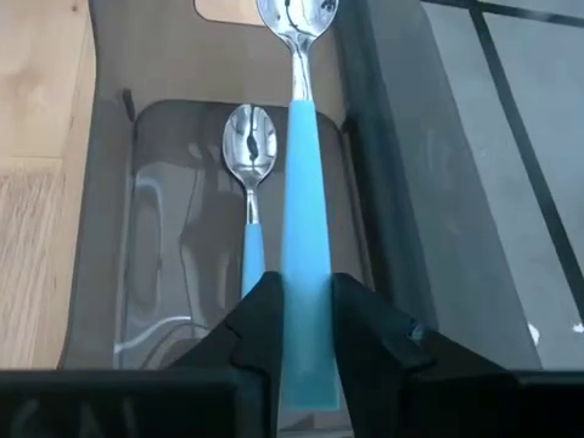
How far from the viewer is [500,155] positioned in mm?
1502

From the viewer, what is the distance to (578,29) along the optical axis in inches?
78.79

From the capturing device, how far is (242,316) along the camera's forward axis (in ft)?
0.251

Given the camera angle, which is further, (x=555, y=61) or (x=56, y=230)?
(x=555, y=61)

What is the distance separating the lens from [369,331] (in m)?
0.075

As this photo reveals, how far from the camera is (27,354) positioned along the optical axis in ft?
0.510

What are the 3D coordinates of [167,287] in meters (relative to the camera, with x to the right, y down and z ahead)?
(-0.059, 0.032, 0.181)

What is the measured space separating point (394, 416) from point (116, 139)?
0.196 metres

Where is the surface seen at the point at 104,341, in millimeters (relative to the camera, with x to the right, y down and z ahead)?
(-82, 53, 165)

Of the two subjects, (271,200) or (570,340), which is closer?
(271,200)

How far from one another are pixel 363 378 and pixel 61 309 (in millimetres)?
145

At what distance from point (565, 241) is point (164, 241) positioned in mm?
1569

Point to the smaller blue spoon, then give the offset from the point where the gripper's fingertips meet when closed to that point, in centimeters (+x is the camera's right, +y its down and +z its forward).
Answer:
[251,183], offset (-2.5, -3.7, 9.3)

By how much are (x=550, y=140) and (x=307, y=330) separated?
1846 millimetres

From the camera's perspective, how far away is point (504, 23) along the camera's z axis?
1.868m

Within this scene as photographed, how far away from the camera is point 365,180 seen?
0.725ft

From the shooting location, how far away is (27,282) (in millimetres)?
167

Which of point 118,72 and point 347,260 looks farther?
point 118,72
